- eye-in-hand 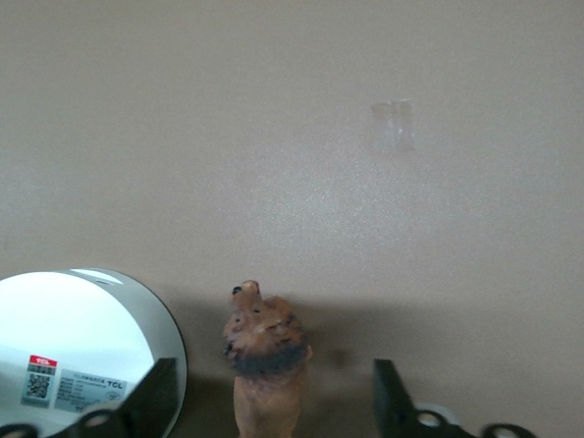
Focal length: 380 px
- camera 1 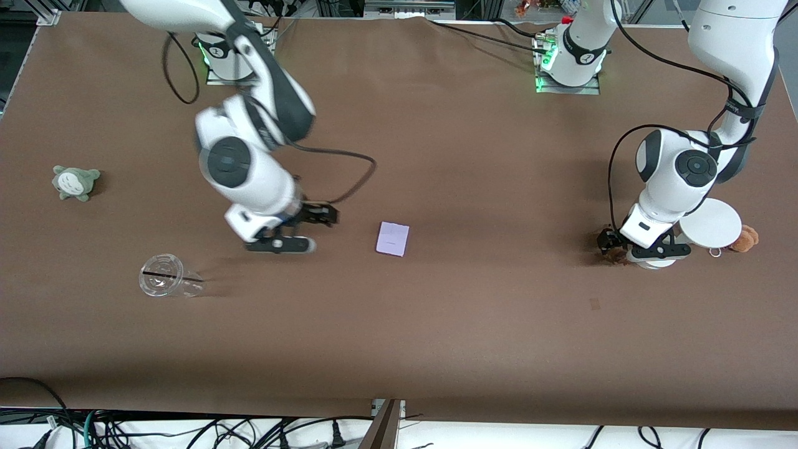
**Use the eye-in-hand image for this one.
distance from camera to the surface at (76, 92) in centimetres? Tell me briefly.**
23.0 centimeters or so.

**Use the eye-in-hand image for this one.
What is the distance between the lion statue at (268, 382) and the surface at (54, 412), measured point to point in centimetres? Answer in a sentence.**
It comes to 12.3 centimeters.

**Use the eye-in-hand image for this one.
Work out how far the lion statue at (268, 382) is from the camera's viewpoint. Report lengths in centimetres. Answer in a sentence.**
The camera is 14.3 centimeters from the lion statue at (268, 382).

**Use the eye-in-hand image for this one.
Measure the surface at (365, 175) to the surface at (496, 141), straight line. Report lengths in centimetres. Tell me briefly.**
Estimated: 7.4 centimeters.

